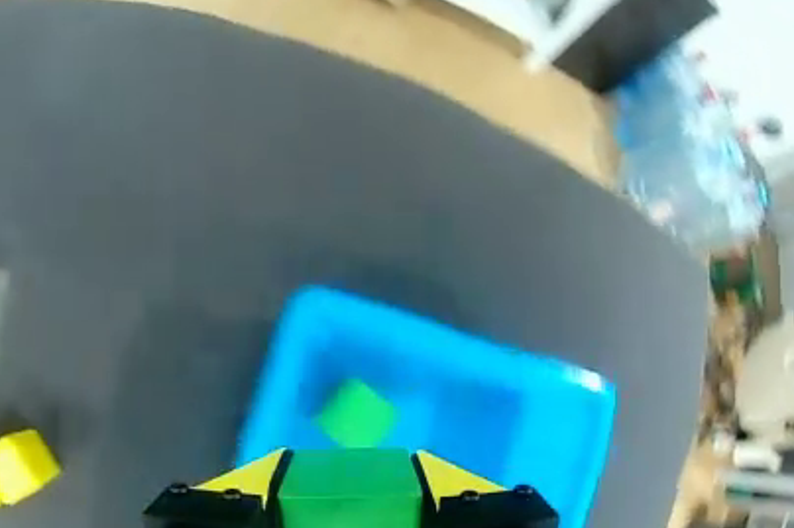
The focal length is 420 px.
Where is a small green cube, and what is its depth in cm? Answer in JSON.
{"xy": [356, 417], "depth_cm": 18.9}
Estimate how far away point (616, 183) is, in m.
1.270
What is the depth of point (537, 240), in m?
0.262
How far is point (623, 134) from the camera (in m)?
1.241
